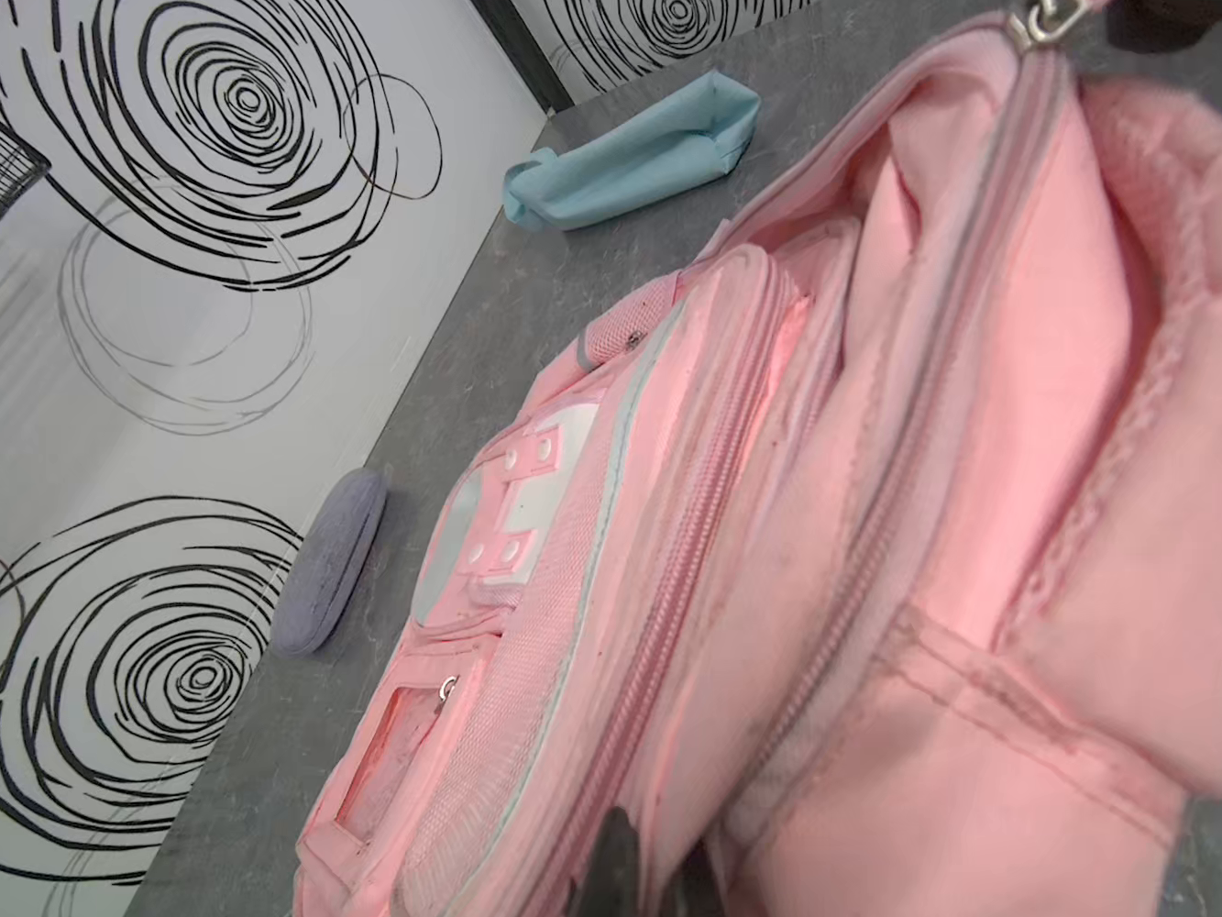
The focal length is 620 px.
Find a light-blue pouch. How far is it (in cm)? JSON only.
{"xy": [682, 141], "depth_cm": 52.6}
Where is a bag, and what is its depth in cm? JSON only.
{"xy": [877, 565], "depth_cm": 8.4}
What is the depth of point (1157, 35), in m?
0.114
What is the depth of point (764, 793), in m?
0.086
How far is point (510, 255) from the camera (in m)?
0.677
